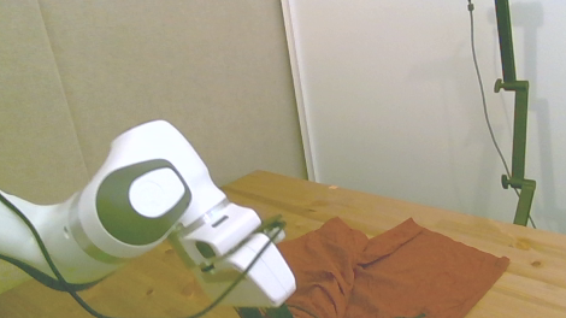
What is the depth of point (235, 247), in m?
0.51
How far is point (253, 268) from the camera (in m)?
0.50
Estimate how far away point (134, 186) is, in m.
0.47
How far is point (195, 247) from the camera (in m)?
0.53
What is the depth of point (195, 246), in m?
0.53
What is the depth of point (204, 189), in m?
0.56
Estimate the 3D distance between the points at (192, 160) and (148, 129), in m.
0.06
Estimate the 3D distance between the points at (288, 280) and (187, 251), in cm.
12.5
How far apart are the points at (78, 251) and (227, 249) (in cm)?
14.5
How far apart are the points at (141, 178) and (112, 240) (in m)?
0.06
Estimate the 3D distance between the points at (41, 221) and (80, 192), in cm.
6.9
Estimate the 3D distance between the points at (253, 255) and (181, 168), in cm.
13.3
